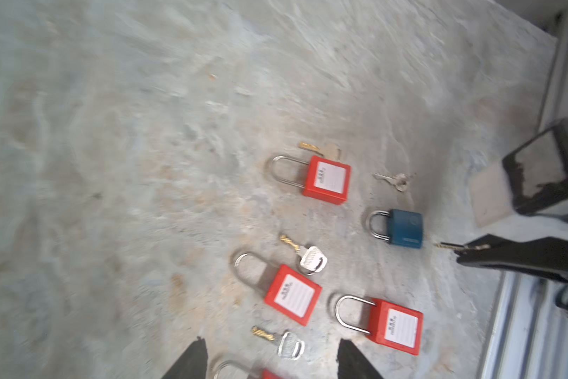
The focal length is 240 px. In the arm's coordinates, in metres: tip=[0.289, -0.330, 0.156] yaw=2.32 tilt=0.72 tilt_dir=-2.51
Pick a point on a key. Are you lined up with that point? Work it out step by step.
Key: at (289, 345)
Going straight down, the gripper lands at: (254, 309)
Offset right in the image ≈ 0.035 m
Offset up in the image ≈ -0.031 m
Image right, in the arm's axes = (cos(yaw), sin(yaw)) = (cos(2.32), sin(2.32)) = (-0.681, 0.732)
Image up, in the arm's axes = (-sin(yaw), cos(yaw)) = (-0.732, -0.681)
Move = offset right × image right + offset up × image up = 0.035 × (-0.681, 0.732) + (-0.031) × (-0.732, -0.681) = (-0.001, 0.047) m
New position = tip + move = (0.289, -0.330) + (-0.001, 0.047) = (0.288, -0.283) m
Distance to move = √((-0.001)² + 0.047²) = 0.047 m
Lined up (within 0.02 m)? 0.047 ≥ 0.02, so no
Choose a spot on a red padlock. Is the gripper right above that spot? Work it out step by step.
Red padlock: at (292, 294)
Going straight down, the gripper lands at: (254, 309)
Offset right in the image ≈ 0.035 m
Offset up in the image ≈ 0.014 m
Image right, in the arm's axes = (cos(yaw), sin(yaw)) = (cos(2.32), sin(2.32)) = (-0.681, 0.732)
Image up, in the arm's axes = (-sin(yaw), cos(yaw)) = (-0.732, -0.681)
Move = offset right × image right + offset up × image up = 0.035 × (-0.681, 0.732) + 0.014 × (-0.732, -0.681) = (-0.034, 0.016) m
New position = tip + move = (0.289, -0.330) + (-0.034, 0.016) = (0.255, -0.314) m
Distance to move = √((-0.034)² + 0.016²) = 0.038 m
Lined up (within 0.02 m)? 0.038 ≥ 0.02, so no
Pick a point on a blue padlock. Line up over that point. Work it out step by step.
Blue padlock: at (404, 223)
Going straight down, the gripper lands at: (254, 309)
Offset right in the image ≈ 0.163 m
Offset up in the image ≈ 0.083 m
Image right, in the arm's axes = (cos(yaw), sin(yaw)) = (cos(2.32), sin(2.32)) = (-0.681, 0.732)
Image up, in the arm's axes = (-sin(yaw), cos(yaw)) = (-0.732, -0.681)
Move = offset right × image right + offset up × image up = 0.163 × (-0.681, 0.732) + 0.083 × (-0.732, -0.681) = (-0.172, 0.063) m
New position = tip + move = (0.289, -0.330) + (-0.172, 0.063) = (0.117, -0.267) m
Distance to move = √((-0.172)² + 0.063²) = 0.183 m
Already lined up (within 0.02 m)? 0.183 ≥ 0.02, so no
